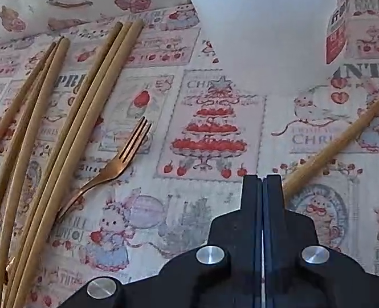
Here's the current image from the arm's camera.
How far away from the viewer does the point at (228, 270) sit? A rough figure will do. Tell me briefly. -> Seen from the camera, the point at (228, 270) lies at a depth of 8 centimeters.
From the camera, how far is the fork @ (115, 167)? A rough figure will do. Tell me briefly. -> Seen from the camera, the fork @ (115, 167) lies at a depth of 19 centimeters.
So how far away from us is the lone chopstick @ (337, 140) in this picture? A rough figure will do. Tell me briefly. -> The depth of the lone chopstick @ (337, 140) is 15 centimeters.
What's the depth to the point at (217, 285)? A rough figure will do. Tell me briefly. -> From the lens, the point at (217, 285) is about 8 centimeters away.
